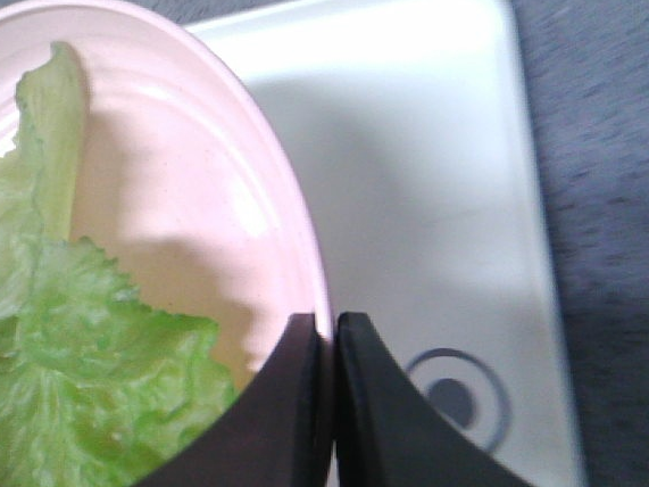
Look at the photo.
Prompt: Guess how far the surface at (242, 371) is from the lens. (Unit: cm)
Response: 15.2

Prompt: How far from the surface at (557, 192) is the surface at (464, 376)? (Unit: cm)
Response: 7.3

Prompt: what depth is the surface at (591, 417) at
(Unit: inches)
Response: 7.1

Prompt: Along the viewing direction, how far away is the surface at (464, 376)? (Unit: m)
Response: 0.195

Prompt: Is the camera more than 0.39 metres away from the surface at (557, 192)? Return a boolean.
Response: False

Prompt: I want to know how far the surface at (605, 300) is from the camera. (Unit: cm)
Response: 18.6

